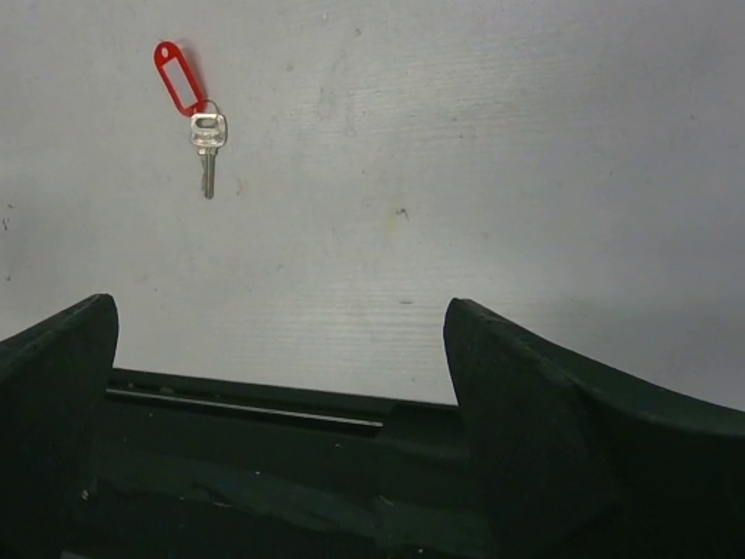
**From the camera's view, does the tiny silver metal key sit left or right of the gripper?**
left

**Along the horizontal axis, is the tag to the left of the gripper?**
yes

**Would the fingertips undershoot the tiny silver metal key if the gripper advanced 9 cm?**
yes

